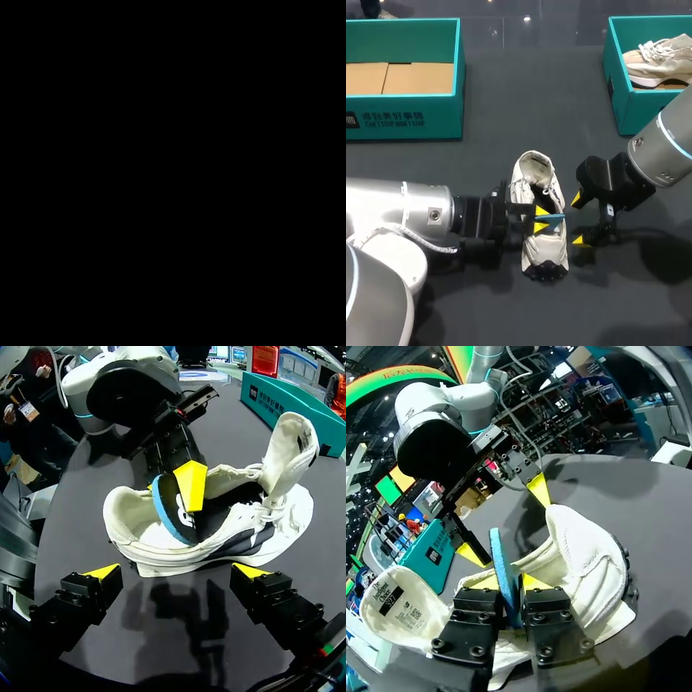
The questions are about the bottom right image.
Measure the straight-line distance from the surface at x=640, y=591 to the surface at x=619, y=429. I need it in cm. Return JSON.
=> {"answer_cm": 355.9}
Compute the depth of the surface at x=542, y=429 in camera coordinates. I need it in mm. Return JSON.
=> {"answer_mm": 2057}
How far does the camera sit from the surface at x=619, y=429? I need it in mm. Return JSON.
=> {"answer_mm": 2297}
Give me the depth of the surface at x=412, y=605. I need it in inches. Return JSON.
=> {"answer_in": 3.9}
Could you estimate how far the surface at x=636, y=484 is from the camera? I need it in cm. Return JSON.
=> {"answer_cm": 20.9}
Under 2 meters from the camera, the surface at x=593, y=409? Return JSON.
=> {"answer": false}
